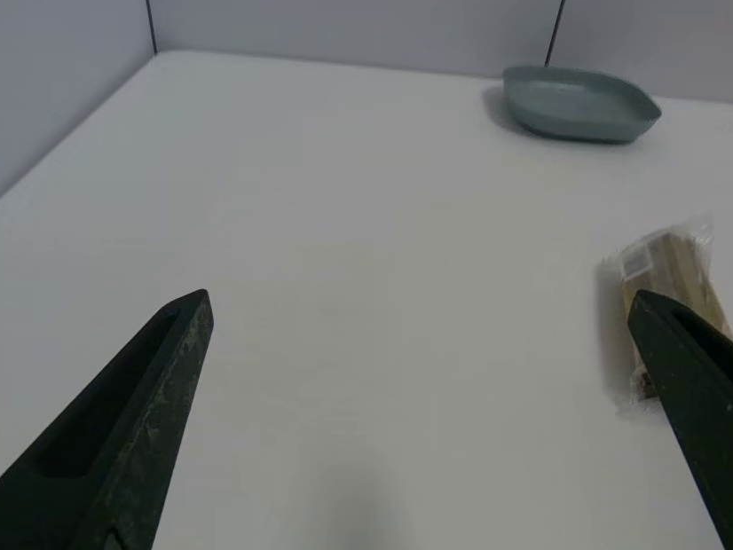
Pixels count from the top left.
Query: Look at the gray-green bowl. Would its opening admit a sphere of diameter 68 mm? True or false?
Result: True
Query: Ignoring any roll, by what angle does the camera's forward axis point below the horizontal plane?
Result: Approx. 36 deg
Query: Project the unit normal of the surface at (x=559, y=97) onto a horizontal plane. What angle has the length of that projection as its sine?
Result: Approx. 6 deg
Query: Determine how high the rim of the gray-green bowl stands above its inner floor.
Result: Approx. 16 mm
